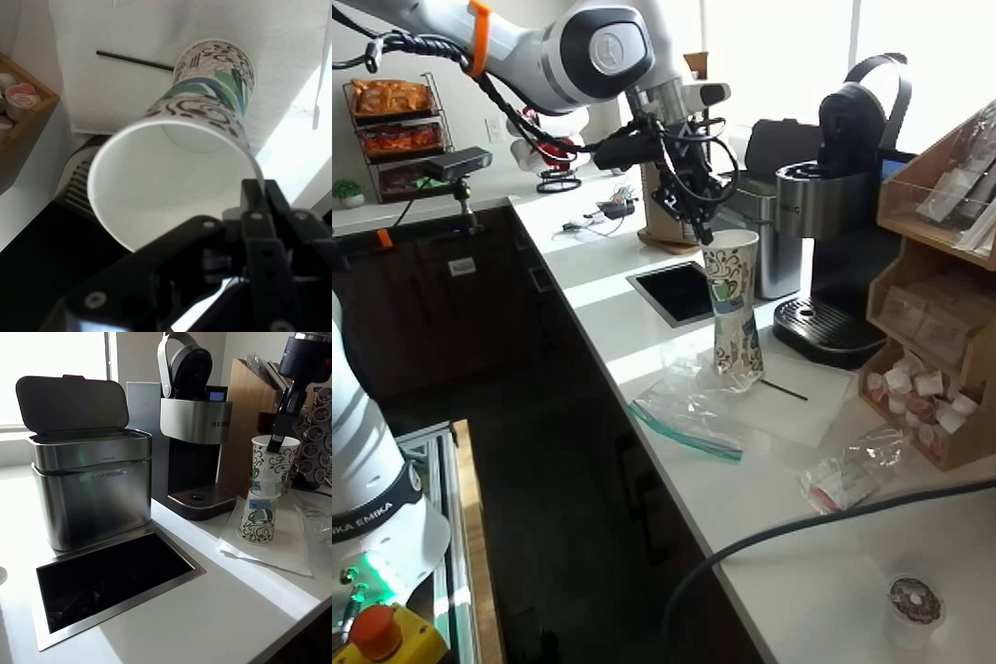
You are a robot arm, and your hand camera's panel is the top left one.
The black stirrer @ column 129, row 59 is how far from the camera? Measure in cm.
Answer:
37.3 cm
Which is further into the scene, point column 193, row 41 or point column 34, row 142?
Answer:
Point column 34, row 142
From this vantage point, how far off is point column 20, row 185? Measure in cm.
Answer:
51.0 cm
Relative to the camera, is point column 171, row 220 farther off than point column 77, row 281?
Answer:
No
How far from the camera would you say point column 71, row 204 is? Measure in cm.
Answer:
43.9 cm
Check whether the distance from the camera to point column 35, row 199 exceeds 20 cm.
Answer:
Yes
